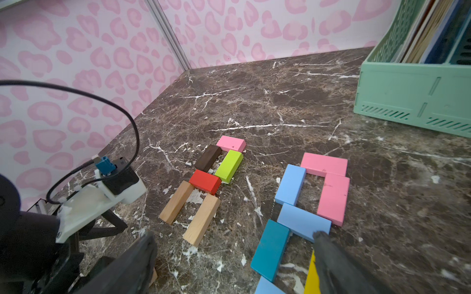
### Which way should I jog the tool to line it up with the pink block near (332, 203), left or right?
right

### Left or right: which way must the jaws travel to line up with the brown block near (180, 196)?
left

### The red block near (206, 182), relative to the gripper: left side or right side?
left

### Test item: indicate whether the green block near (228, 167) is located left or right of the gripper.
left

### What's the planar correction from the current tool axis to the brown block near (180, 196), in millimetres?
left: 102; down: 130

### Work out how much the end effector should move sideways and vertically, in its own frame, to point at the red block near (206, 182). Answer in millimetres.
left: 52; down: 105

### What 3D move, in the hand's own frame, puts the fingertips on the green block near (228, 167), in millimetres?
left: 12; down: 85; forward: 203

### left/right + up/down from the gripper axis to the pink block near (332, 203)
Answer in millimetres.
right: 128; down: 69

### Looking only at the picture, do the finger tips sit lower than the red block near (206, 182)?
yes

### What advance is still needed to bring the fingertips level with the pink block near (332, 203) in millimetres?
100

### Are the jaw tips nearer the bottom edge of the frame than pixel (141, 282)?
no

